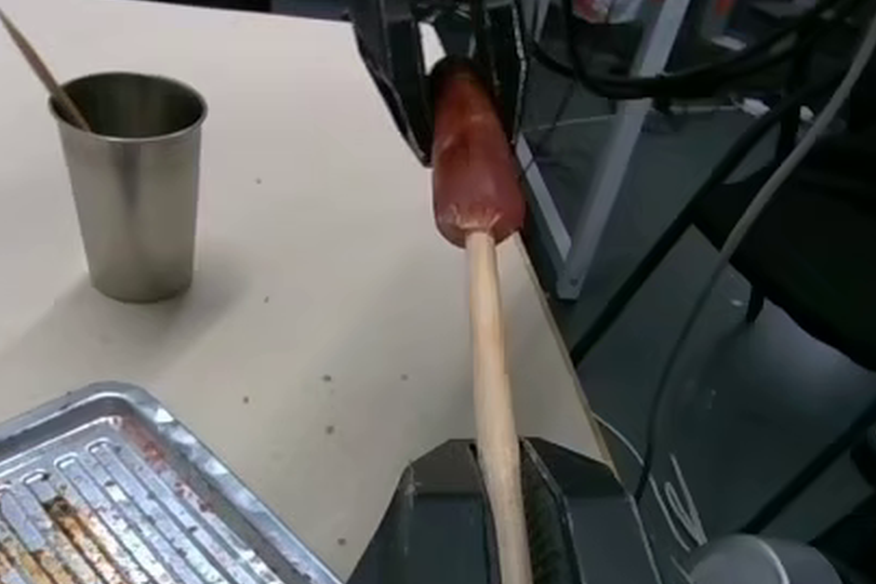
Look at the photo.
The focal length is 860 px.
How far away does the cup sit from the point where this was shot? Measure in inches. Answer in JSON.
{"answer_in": 13.9}

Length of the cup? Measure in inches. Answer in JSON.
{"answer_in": 3.9}

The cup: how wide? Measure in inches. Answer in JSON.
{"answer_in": 2.0}

